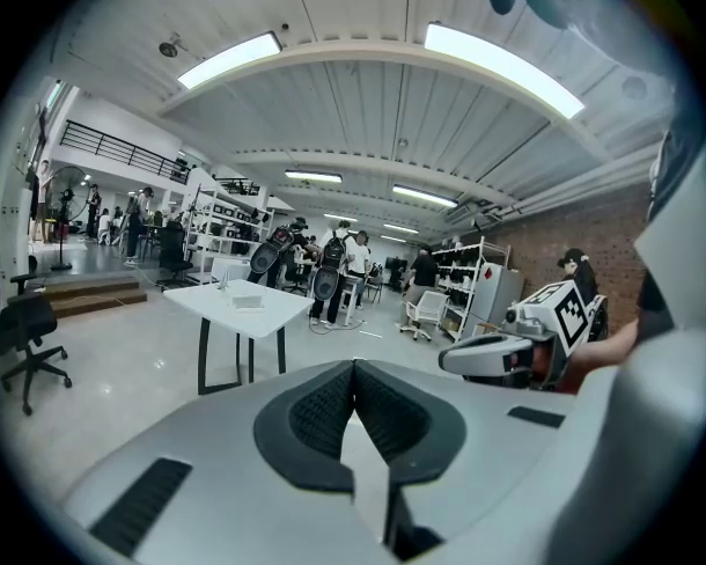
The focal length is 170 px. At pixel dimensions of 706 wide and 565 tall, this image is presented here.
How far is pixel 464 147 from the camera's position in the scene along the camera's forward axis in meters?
1.708

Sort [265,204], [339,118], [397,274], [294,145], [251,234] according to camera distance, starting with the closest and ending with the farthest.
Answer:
[339,118] → [294,145] → [251,234] → [265,204] → [397,274]

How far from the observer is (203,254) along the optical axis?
2545 mm

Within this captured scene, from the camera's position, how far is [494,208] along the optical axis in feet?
8.272

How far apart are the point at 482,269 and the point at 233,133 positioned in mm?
4914

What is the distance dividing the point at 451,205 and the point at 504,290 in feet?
5.755

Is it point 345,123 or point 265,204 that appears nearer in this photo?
point 345,123

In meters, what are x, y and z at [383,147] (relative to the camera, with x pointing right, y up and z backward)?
(0.473, 2.066, -2.240)

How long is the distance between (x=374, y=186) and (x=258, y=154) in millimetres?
2663

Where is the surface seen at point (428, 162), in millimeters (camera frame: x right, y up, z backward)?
(1222, 1919, -2326)

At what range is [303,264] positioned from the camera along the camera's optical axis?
15.295ft

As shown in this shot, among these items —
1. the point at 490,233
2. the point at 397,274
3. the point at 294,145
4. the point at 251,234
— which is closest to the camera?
the point at 294,145

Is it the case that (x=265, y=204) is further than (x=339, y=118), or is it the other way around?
(x=265, y=204)

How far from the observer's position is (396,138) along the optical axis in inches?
77.03

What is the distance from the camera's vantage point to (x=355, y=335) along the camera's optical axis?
2581 mm

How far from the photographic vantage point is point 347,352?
2056 millimetres

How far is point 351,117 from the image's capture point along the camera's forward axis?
1.703 metres

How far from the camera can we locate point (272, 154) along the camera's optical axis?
2.751m

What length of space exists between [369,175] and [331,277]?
8.086 ft

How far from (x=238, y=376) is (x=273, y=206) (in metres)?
5.526

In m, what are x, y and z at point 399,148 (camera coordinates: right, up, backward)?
(0.708, 2.007, -2.175)

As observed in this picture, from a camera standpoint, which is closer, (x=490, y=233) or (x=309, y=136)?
(x=309, y=136)

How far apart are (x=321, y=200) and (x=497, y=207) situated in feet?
15.217
